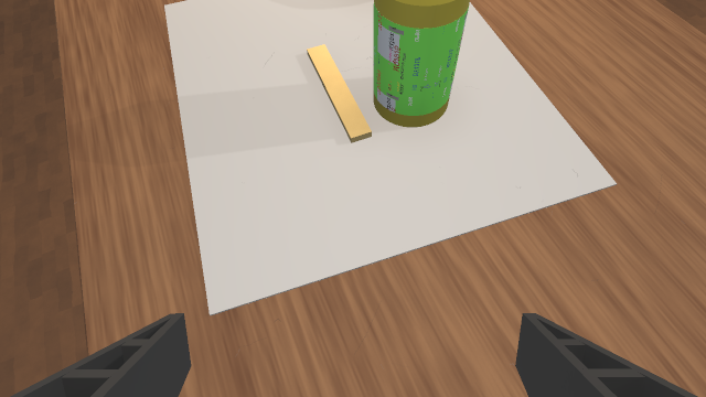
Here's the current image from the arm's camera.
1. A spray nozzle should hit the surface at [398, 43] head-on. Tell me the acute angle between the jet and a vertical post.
Around 90°.
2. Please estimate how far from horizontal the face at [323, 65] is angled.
Around 1°.
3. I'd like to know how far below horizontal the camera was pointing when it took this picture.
Around 58°.
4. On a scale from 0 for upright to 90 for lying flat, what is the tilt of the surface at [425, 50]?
Around 0°.
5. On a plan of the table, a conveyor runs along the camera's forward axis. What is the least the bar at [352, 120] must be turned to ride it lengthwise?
Around 17°.
